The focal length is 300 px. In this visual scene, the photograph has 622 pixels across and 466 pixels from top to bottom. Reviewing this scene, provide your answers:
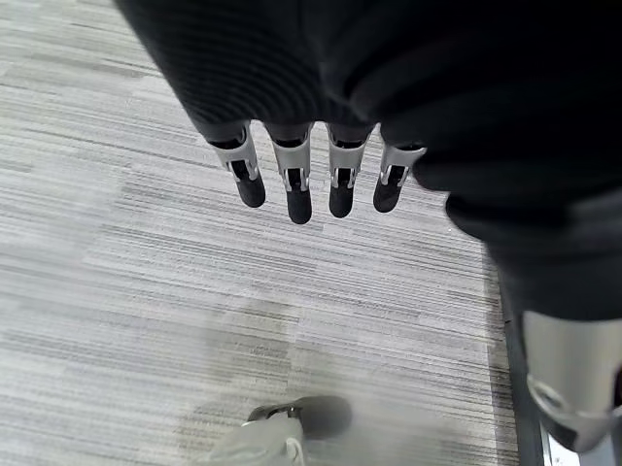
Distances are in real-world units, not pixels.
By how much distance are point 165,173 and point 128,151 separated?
0.297 feet

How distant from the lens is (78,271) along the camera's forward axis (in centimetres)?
53.8

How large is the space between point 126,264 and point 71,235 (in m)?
0.117

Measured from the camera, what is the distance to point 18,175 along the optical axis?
1.903 feet

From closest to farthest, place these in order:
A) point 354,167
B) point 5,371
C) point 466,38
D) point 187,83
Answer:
point 466,38 → point 187,83 → point 354,167 → point 5,371

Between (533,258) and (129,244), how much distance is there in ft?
2.086

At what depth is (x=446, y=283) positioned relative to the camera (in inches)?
24.19

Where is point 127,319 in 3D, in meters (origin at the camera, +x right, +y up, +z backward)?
(-0.326, -0.119, -0.524)

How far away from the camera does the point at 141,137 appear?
646 mm

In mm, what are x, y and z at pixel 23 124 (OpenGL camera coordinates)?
(-602, 258, -618)

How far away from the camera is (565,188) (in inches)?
2.20

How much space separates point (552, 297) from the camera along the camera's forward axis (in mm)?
67

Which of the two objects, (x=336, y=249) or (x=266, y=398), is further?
(x=336, y=249)

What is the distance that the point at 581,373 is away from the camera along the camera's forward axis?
0.072 m

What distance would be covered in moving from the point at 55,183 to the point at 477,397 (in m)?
0.879

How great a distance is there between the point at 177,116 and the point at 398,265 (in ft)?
1.912

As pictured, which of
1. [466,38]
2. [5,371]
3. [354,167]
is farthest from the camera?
[5,371]

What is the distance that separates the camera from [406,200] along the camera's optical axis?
681 millimetres

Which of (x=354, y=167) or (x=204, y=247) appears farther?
(x=204, y=247)

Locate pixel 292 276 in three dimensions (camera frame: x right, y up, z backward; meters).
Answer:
(-0.049, -0.050, -0.582)

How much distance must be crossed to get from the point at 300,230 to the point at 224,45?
55.6 centimetres

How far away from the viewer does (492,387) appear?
0.552m

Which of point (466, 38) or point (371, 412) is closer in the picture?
point (466, 38)
